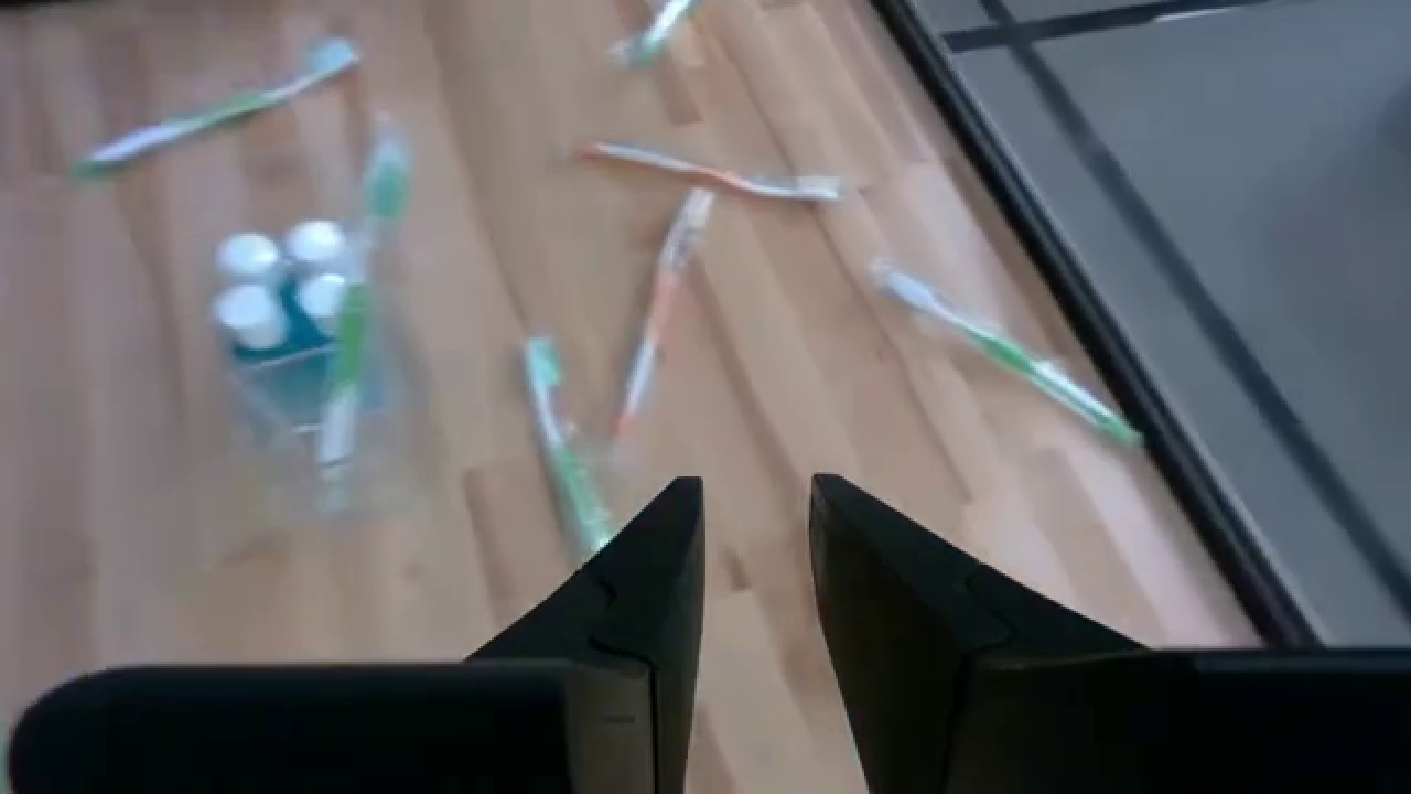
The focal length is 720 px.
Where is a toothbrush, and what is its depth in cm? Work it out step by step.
Pixel: (331, 58)
Endpoints: (82, 175), (353, 49)
Apparent span = √((353 - 82)² + (175 - 49)²) = 299 px
Physical span ≈ 18.4 cm
Depth = focal length × physical span / apparent span = 720 × 18.4 / 299 = 44.3 cm
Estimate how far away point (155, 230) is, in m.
0.43
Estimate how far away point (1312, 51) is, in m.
2.02
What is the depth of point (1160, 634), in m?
0.41
